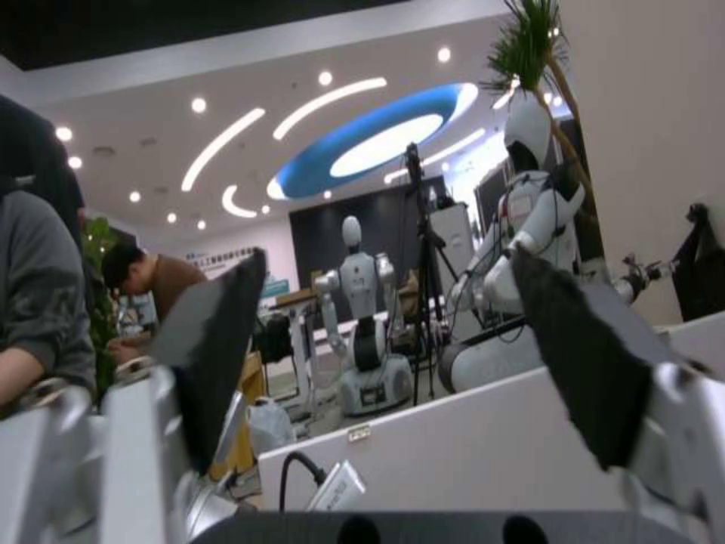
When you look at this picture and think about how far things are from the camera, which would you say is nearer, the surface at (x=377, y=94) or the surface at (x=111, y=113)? The surface at (x=111, y=113).
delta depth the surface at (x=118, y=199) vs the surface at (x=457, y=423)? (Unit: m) About 4.13 m.
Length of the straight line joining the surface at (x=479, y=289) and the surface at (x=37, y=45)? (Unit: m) About 3.93 m.
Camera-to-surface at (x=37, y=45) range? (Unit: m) About 3.13 m.
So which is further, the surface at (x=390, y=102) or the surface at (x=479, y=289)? The surface at (x=390, y=102).
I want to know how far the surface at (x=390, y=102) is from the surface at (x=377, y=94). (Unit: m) About 0.28 m.
